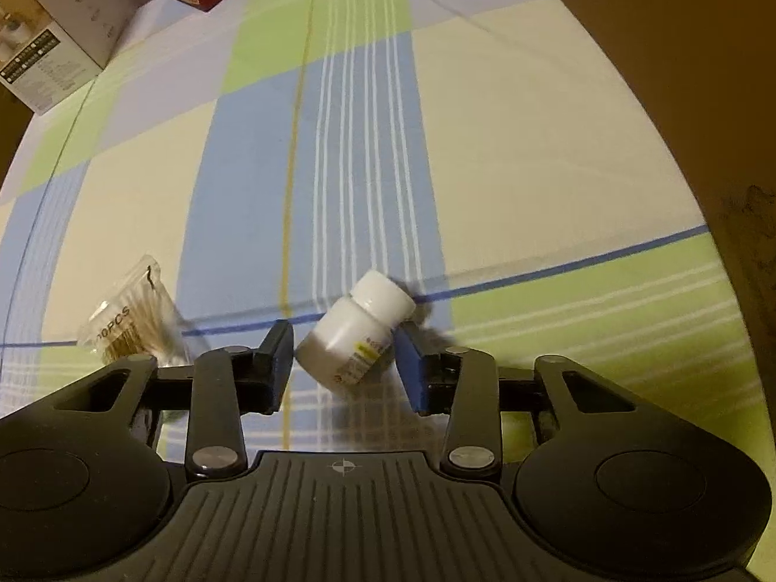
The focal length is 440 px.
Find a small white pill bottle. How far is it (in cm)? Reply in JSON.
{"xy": [353, 337], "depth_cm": 16.0}
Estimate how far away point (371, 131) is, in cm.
23.2
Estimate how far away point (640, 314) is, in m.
0.138
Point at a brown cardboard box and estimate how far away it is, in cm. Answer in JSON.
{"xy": [682, 68], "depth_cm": 12.1}
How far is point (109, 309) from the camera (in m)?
0.227
